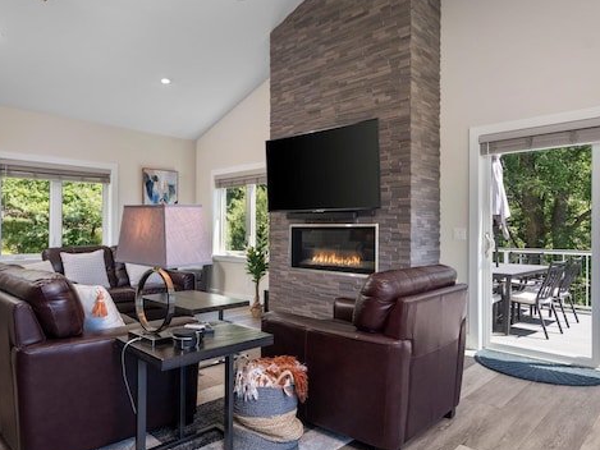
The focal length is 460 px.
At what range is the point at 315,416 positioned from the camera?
2463 mm

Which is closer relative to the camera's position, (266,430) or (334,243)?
(266,430)

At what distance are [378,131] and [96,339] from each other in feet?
10.2

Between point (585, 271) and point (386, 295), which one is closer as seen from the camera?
point (386, 295)

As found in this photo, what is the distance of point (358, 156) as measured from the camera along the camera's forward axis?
438 cm

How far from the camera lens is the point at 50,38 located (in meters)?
4.26

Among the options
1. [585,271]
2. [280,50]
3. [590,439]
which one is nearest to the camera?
[590,439]

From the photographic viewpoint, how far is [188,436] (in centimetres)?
236

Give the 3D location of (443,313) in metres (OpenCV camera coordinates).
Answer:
(0.77, 0.48, 2.51)

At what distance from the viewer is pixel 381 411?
7.16ft

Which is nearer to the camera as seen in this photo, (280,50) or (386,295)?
(386,295)

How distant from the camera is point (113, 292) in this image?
464cm

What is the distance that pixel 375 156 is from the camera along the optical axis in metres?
4.27

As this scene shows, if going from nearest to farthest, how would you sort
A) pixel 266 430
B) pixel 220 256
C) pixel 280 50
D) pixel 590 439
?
pixel 266 430, pixel 590 439, pixel 280 50, pixel 220 256

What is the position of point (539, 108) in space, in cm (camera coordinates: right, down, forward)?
(199, -98, 393)

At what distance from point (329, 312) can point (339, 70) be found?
247 cm

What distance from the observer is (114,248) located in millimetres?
5430

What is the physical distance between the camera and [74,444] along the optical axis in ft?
6.73

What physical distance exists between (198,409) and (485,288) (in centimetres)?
286

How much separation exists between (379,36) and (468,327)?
285 centimetres

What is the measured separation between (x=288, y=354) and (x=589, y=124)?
2.98 m

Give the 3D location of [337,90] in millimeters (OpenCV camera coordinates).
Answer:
(372, -1379, 4674)

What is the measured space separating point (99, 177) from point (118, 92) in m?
1.28
